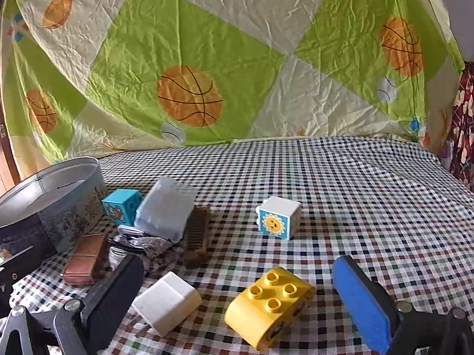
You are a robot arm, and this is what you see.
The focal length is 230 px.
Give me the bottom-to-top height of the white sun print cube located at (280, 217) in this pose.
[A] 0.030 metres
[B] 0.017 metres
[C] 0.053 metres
A
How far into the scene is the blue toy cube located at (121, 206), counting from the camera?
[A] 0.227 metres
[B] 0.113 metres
A
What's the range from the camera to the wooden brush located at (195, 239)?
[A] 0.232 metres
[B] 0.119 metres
A
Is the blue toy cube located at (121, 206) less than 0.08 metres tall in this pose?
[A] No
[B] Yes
B
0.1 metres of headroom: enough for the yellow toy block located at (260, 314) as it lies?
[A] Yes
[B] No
A
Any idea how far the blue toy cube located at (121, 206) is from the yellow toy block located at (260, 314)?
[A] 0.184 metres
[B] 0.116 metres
A
